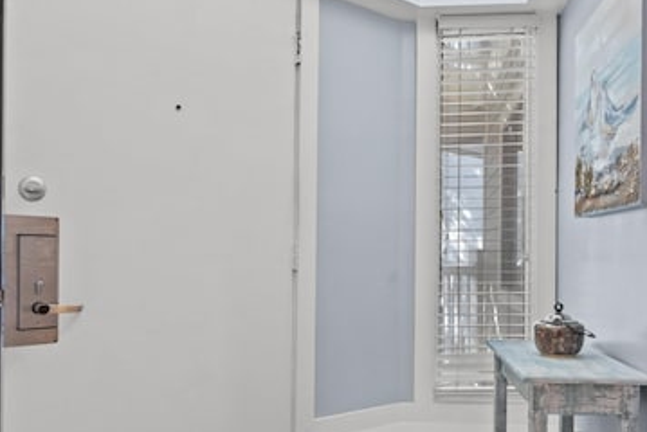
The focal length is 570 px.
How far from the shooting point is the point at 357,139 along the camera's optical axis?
7.60 ft

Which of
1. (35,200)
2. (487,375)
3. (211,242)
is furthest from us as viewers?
(487,375)

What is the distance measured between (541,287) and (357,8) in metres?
1.33

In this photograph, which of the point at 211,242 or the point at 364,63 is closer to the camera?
the point at 211,242

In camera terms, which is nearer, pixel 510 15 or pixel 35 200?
pixel 35 200

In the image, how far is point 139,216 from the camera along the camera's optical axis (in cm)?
176

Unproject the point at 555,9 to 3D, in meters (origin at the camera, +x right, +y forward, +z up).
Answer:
(0.93, 2.32, 0.81)

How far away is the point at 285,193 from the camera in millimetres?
2115

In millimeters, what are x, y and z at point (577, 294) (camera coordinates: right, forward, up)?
(903, 1961, -278)

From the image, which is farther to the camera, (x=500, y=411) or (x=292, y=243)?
(x=292, y=243)

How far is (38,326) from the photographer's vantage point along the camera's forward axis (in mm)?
1549

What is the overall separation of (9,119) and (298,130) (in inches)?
36.9

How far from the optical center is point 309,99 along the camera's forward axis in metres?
2.19

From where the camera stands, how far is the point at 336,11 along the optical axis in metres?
2.31

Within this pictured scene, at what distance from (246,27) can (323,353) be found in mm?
1196

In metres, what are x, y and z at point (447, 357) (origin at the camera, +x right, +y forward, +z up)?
(0.52, 2.30, -0.59)

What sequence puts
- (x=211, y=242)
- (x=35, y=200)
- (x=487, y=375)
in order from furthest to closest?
(x=487, y=375) → (x=211, y=242) → (x=35, y=200)

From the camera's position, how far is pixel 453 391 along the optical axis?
2.28 metres

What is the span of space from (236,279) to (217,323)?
161mm

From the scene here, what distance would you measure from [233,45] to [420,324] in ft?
4.15

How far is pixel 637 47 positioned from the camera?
137 centimetres

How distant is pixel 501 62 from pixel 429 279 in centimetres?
94

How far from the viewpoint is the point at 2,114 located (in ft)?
5.16
